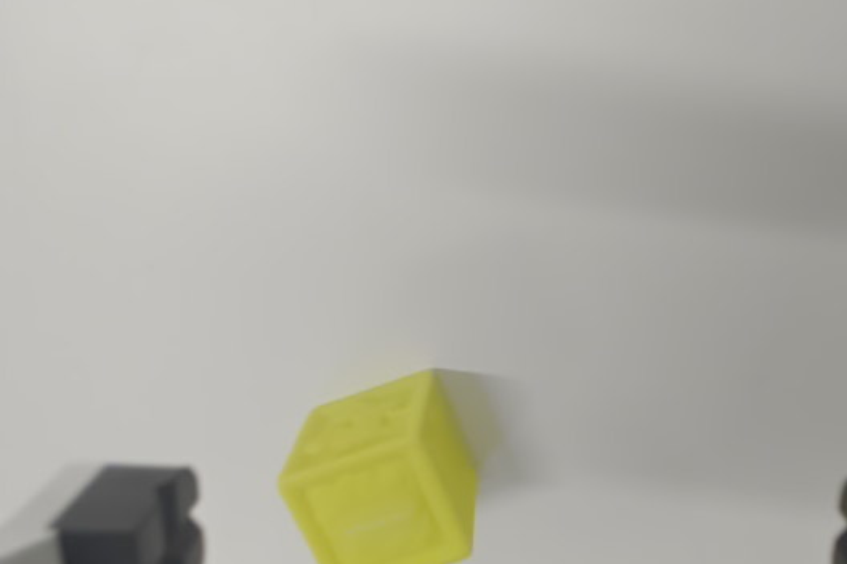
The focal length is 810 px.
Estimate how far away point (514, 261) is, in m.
0.316
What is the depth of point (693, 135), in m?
0.302
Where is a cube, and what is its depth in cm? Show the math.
Location: (379, 478)
Edges: (293, 515), (470, 456)
Size in pixels = √((470 − 293)² + (515 − 456)²) = 187 px
Actual size ≈ 7.3 cm
Depth = focal length × actual size ÷ size in pixels = 810 × 7.3 ÷ 187 = 31.6 cm
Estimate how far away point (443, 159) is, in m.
0.302
